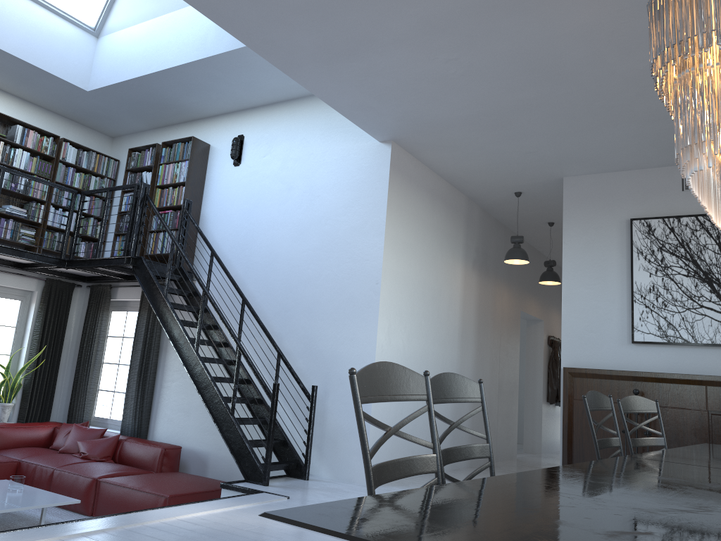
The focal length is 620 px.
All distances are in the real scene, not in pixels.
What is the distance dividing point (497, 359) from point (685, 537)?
25.7ft

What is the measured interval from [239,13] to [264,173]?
296 centimetres

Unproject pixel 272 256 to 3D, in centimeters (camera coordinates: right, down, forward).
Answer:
(-96, 12, 681)

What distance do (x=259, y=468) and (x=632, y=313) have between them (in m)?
3.88

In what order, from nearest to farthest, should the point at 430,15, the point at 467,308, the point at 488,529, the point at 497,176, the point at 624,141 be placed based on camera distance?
1. the point at 488,529
2. the point at 430,15
3. the point at 624,141
4. the point at 497,176
5. the point at 467,308

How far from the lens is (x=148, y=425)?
7193mm

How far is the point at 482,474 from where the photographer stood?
7033mm

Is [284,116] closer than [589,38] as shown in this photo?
No

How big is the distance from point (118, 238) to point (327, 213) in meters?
3.05

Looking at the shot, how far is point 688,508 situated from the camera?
129cm

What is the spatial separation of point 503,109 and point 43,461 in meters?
5.74

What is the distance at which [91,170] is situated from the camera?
326 inches

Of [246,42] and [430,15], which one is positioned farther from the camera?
[246,42]

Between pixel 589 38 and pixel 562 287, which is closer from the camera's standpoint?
pixel 589 38

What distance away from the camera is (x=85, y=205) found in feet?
26.9

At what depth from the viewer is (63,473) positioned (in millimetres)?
6103

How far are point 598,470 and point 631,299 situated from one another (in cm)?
483

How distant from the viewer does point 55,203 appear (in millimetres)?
7821

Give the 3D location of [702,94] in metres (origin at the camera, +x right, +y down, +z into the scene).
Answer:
(1.14, -0.50, 2.09)

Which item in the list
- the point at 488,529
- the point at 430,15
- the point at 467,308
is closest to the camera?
the point at 488,529

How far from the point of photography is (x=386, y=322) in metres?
6.05

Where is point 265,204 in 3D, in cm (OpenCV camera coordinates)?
(-108, -46, 704)

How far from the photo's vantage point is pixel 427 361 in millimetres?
6780
